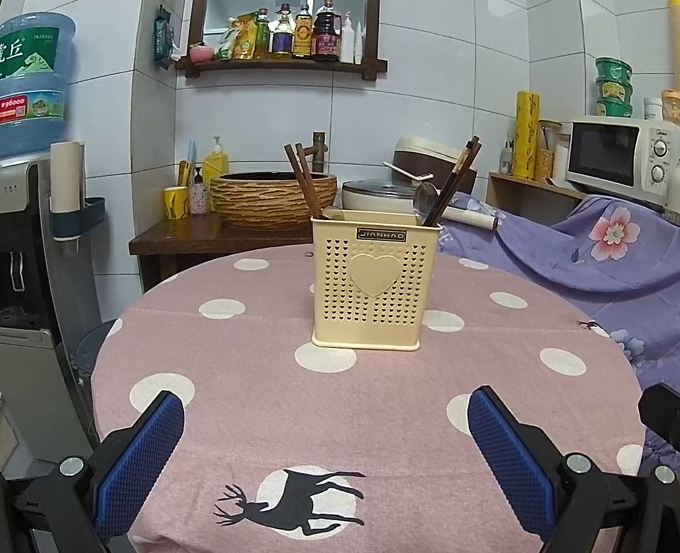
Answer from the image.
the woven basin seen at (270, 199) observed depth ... 90 cm.
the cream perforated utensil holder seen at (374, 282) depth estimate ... 40 cm.
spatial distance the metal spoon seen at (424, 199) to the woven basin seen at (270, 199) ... 58 cm.
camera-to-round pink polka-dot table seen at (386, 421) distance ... 31 cm.
